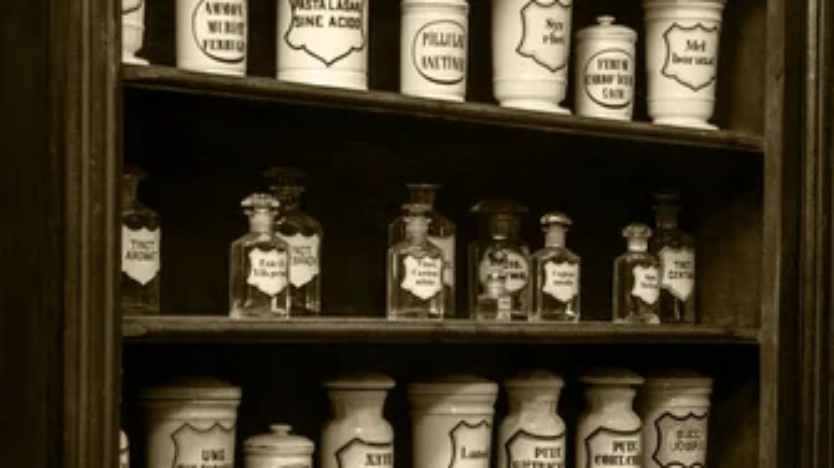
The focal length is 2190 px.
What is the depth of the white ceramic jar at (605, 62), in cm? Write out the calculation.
Edge pixels: (606, 15), (603, 119)
Real span ≈ 13.7 cm
Span in pixels = √((606 - 603)² + (119 - 15)²) = 104 px
Depth = focal length × real span / span in pixels = 2190 × 13.7 / 104 = 288.5 cm
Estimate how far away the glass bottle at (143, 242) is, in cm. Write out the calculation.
Edge pixels: (141, 172), (139, 314)
Real span ≈ 15.7 cm
Span in pixels = √((141 - 139)² + (314 - 172)²) = 142 px
Depth = focal length × real span / span in pixels = 2190 × 15.7 / 142 = 242.1 cm
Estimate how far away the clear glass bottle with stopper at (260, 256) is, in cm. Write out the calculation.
Edge pixels: (260, 193), (259, 319)
Real span ≈ 14.5 cm
Span in pixels = √((260 - 259)² + (319 - 193)²) = 126 px
Depth = focal length × real span / span in pixels = 2190 × 14.5 / 126 = 252.0 cm
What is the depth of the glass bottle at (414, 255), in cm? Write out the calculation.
Edge pixels: (415, 204), (414, 320)
Real span ≈ 14.1 cm
Span in pixels = √((415 - 414)² + (320 - 204)²) = 116 px
Depth = focal length × real span / span in pixels = 2190 × 14.1 / 116 = 266.2 cm
